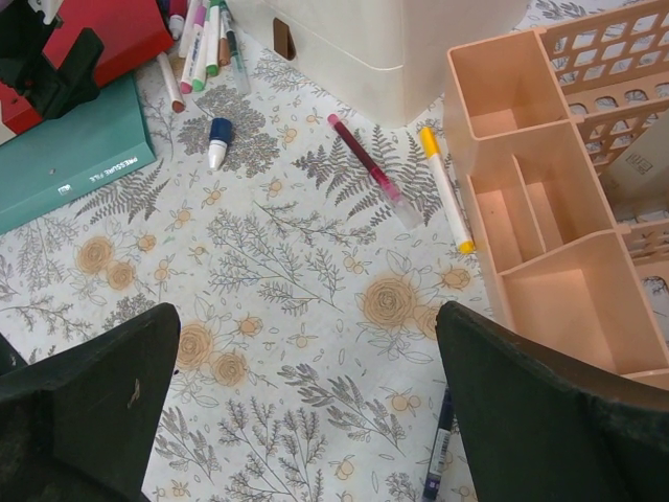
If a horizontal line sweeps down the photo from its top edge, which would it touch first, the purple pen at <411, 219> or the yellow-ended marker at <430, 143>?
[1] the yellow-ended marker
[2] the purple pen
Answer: 1
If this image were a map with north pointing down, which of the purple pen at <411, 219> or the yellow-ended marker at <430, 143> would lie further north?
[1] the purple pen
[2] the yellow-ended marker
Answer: 1
